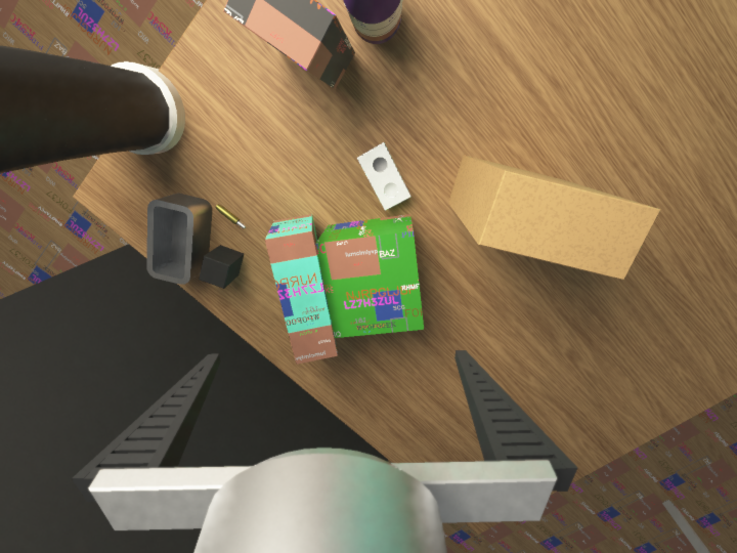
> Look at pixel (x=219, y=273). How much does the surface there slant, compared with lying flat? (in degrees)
0°
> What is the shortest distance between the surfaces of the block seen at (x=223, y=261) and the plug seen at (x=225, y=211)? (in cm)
3 centimetres
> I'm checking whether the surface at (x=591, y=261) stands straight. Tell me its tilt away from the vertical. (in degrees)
90°
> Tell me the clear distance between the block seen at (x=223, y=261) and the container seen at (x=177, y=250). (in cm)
1 centimetre
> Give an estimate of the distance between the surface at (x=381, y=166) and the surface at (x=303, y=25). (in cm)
18 centimetres
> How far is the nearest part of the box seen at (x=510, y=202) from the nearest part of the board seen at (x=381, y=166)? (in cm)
4 centimetres
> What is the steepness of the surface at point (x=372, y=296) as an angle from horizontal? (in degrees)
0°
